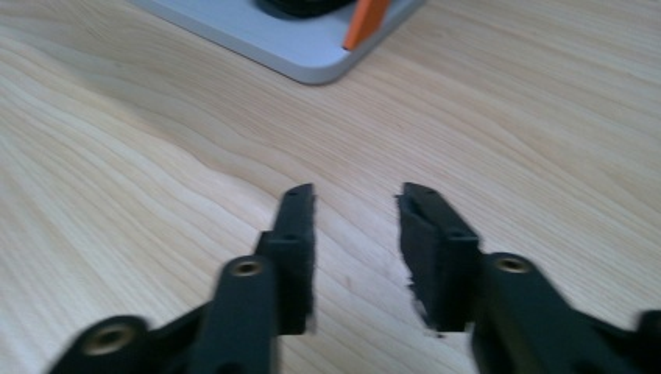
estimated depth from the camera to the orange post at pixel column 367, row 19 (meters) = 0.21
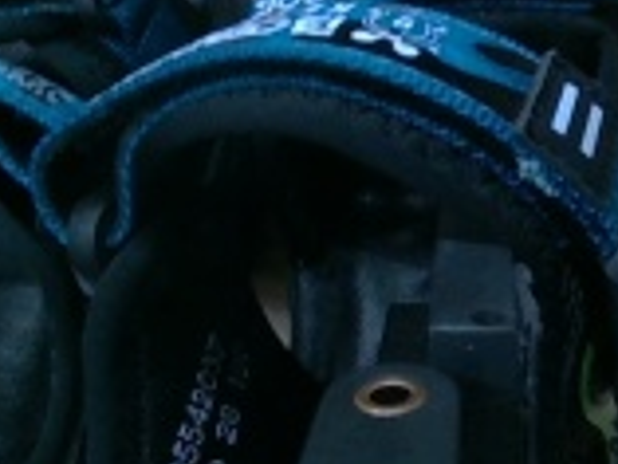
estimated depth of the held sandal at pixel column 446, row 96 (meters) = 0.09
